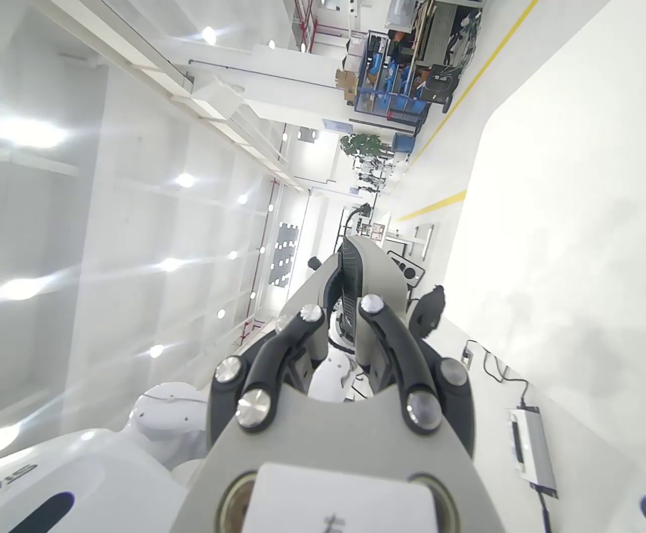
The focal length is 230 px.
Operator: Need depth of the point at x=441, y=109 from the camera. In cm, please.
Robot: 377.8 cm.
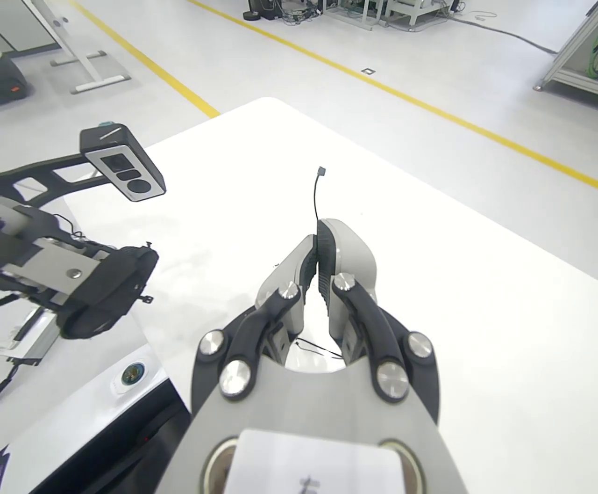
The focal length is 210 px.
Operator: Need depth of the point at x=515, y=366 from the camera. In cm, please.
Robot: 30.4 cm.
